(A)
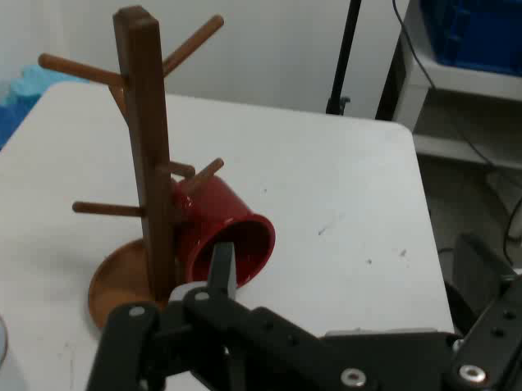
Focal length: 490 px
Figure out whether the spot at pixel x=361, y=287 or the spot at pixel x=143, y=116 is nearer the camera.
The spot at pixel x=143, y=116.

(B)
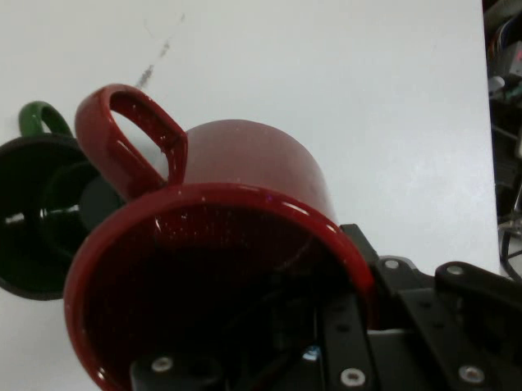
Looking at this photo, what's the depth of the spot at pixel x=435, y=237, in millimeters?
356 millimetres.

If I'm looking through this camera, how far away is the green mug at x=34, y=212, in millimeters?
323 millimetres.

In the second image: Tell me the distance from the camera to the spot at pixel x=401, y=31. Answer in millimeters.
347 millimetres.

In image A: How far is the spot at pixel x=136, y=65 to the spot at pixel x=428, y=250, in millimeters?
444 millimetres.

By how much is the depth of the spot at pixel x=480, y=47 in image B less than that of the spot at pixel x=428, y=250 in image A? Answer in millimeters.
281 millimetres.

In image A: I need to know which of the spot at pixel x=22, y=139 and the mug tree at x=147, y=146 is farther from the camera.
The spot at pixel x=22, y=139.

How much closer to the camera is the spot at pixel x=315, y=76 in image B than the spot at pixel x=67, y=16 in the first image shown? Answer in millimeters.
788 millimetres.

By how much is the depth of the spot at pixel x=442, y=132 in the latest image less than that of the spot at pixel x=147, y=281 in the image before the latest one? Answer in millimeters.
180 millimetres.

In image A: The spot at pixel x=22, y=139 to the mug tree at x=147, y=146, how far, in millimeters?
405 millimetres.

